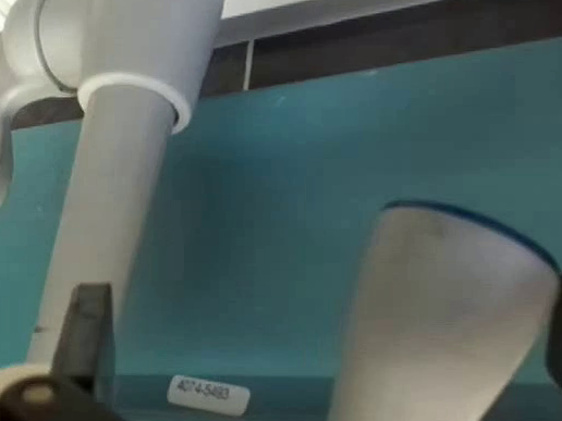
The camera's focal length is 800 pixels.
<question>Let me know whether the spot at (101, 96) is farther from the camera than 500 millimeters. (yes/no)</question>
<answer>no</answer>
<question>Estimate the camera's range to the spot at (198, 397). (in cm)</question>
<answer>Close to 21.8 centimeters.</answer>
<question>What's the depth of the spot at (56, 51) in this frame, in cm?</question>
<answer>The depth is 25.6 centimeters.</answer>
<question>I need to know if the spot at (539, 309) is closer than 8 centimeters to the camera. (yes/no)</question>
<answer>no</answer>
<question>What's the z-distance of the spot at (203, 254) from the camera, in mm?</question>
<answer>I'd estimate 246 millimeters.</answer>
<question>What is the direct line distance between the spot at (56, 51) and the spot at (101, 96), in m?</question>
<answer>My estimate is 0.027 meters.</answer>
